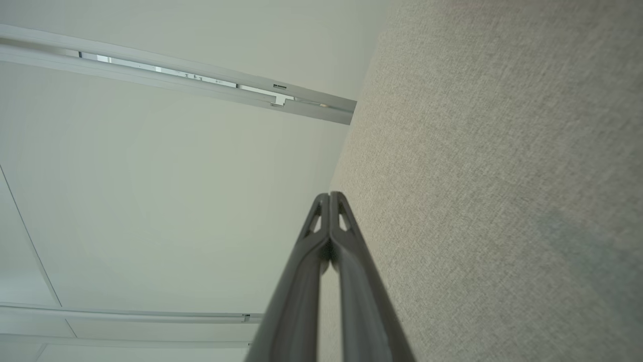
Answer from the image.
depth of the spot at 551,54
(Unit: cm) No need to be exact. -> 12 centimetres
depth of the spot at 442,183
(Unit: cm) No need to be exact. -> 18 centimetres
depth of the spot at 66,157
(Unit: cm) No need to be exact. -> 66 centimetres
